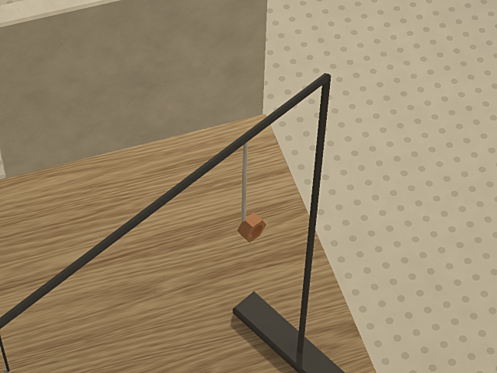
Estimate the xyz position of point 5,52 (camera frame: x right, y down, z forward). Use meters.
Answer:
(-0.349, -0.192, 1.925)

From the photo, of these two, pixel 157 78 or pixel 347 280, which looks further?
pixel 347 280

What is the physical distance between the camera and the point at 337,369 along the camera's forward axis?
1300 millimetres

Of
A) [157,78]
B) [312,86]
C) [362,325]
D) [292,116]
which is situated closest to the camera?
[312,86]

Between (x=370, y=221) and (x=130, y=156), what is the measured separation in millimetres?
1046

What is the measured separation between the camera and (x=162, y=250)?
1.391 m

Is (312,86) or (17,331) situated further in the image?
(17,331)

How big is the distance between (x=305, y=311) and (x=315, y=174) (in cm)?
21.5

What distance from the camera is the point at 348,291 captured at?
2354mm

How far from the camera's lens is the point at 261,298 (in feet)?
4.421

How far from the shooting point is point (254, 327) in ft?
4.355

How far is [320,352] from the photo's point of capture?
4.301 feet

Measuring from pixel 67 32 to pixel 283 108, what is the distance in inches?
40.63

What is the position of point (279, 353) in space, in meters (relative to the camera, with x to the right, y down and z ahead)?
(0.031, 0.163, 1.314)

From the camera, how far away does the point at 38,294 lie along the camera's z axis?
863 mm

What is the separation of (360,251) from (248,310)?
1.084 metres

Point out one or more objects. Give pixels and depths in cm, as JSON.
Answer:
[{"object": "nut", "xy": [251, 227], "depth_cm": 102.2}]

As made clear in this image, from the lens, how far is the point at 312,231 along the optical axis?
1.138 m
